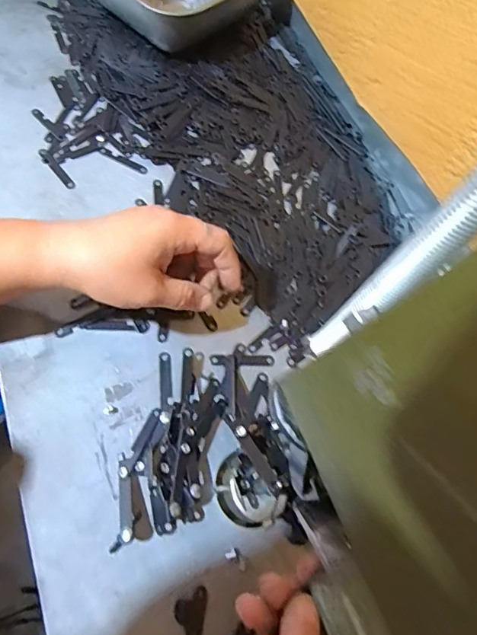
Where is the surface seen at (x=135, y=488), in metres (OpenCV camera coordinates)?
(-0.073, 0.113, 0.346)

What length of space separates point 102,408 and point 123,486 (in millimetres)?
54

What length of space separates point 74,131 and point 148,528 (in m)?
0.346

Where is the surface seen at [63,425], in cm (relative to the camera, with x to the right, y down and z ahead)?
(-12.8, 7.6, 35.3)

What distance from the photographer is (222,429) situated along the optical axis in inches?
15.11

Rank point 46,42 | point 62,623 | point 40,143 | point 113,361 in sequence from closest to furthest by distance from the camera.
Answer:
point 62,623 < point 113,361 < point 40,143 < point 46,42

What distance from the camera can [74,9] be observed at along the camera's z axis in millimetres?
486

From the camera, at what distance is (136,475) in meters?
0.349

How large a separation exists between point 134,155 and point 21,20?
236mm

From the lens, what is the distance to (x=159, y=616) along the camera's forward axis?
333 mm

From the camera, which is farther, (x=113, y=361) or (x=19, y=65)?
(x=19, y=65)

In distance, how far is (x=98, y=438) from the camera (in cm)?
35.6

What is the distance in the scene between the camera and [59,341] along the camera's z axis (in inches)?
14.47

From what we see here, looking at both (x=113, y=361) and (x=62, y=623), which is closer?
(x=62, y=623)

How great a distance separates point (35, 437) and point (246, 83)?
1.320 ft

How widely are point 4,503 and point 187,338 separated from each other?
0.384m

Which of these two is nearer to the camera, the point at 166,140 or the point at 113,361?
the point at 113,361

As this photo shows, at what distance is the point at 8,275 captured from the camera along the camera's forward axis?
282 millimetres

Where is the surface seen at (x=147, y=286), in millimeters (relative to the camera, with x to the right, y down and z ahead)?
(-59, -21, 305)

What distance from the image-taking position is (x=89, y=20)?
48.6 centimetres

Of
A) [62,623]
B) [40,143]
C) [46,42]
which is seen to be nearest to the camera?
[62,623]

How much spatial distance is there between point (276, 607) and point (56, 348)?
21.5cm

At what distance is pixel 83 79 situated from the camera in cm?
45.4
